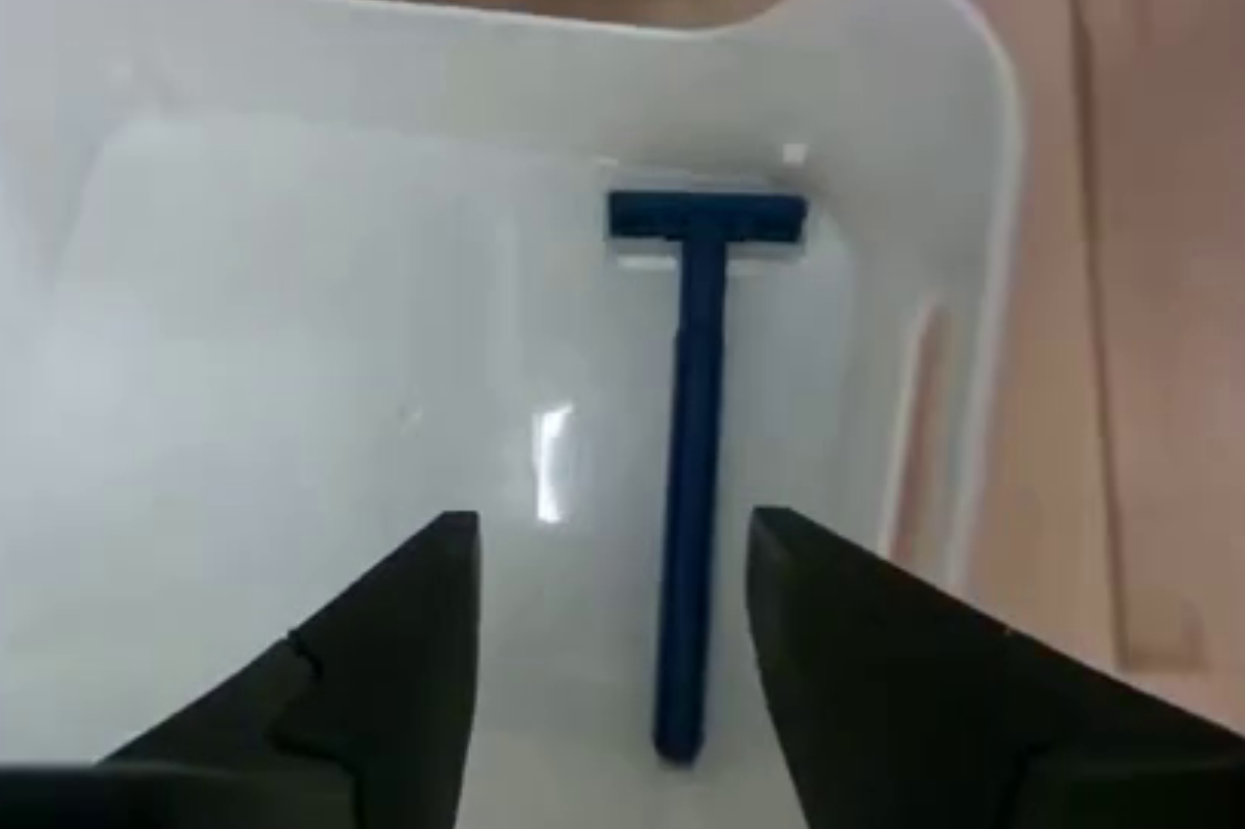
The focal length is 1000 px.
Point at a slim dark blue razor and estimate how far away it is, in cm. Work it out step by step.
Pixel: (695, 463)
Endpoints: (708, 194), (708, 662)
Apparent size = 662 - 194 = 468 px
Real size ≈ 9.6 cm
Distance = focal length × real size / apparent size = 1000 × 9.6 / 468 = 20.5 cm
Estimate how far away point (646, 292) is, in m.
0.21
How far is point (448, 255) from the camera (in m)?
0.22
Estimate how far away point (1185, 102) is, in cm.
20.2
